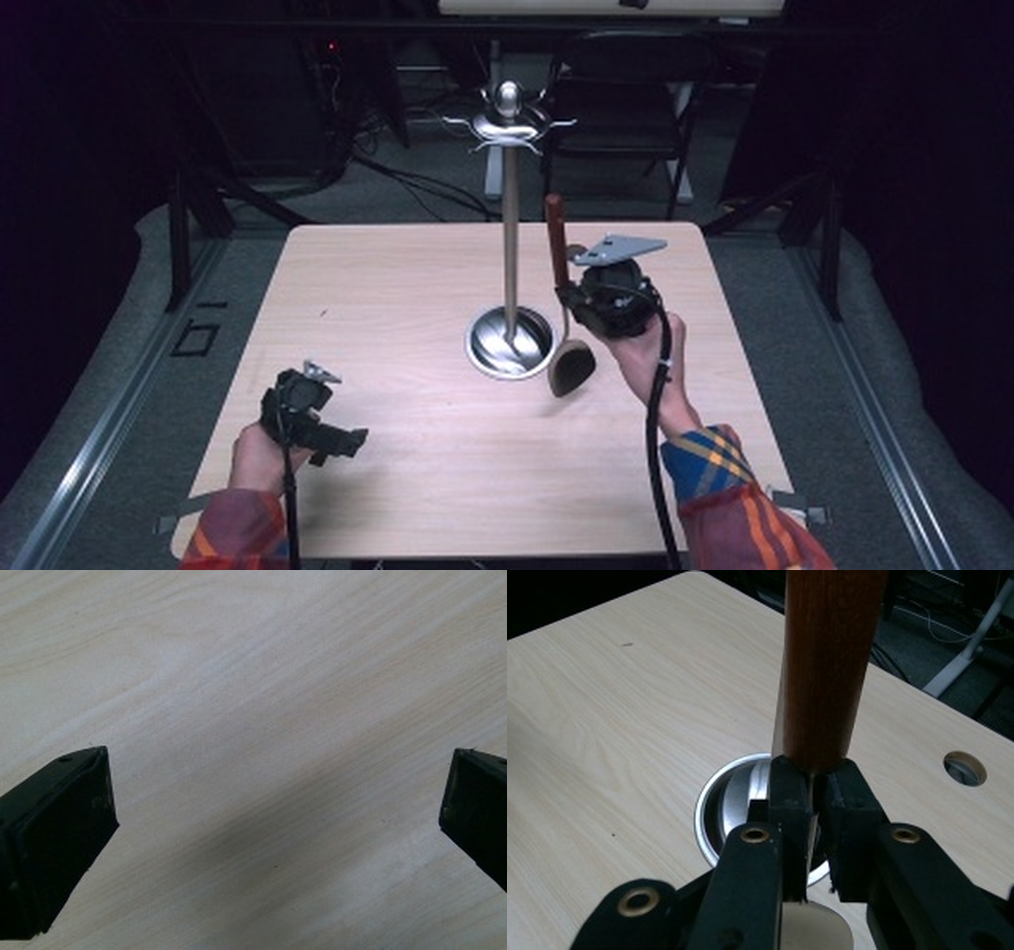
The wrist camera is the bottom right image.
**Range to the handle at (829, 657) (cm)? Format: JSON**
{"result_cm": 7.5}

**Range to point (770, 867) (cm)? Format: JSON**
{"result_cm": 6.3}

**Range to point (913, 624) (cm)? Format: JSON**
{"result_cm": 166.0}

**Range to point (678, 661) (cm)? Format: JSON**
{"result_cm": 46.1}

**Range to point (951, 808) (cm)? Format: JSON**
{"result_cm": 34.7}

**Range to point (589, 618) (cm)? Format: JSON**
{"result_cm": 51.0}

